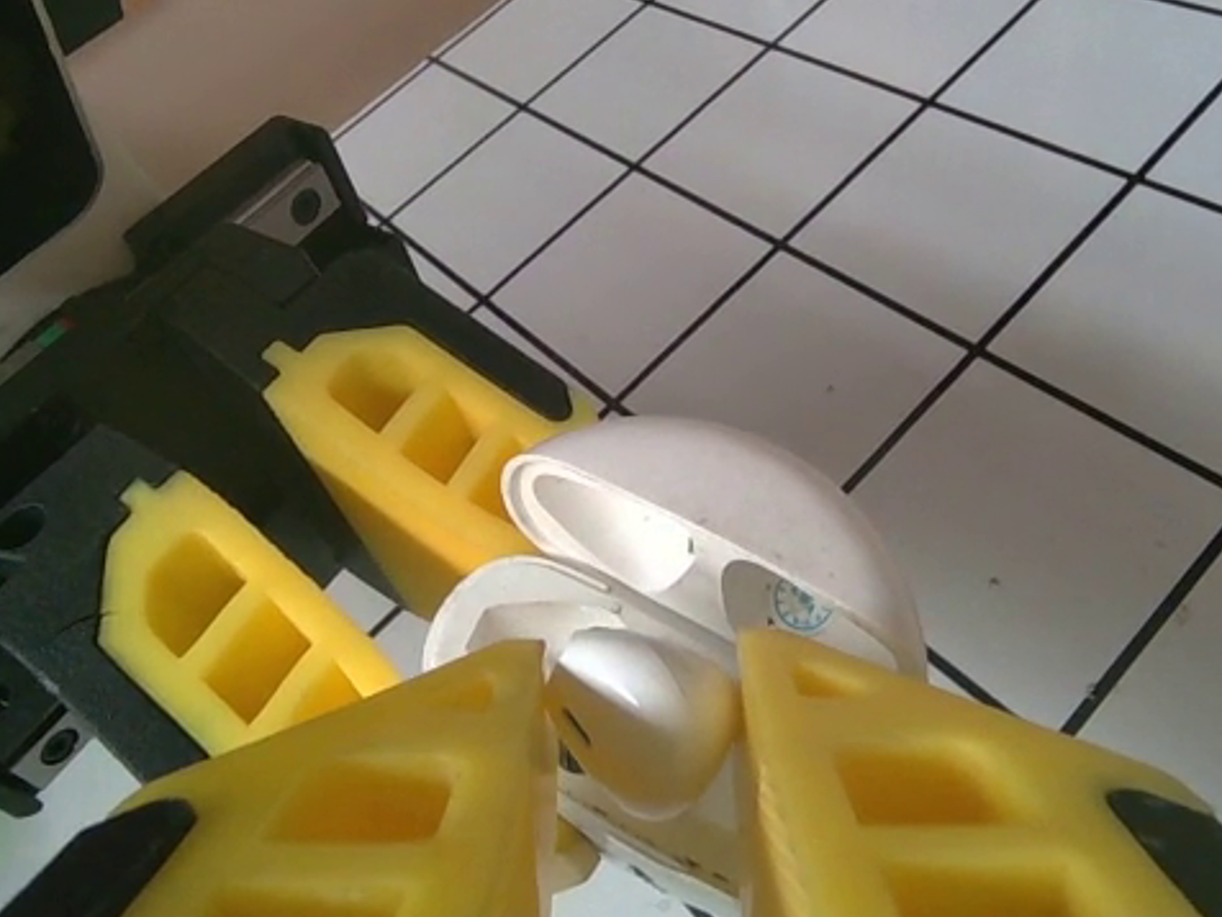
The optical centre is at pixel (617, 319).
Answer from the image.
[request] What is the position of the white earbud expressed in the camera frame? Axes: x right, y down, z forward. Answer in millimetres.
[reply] (2, 31, 81)
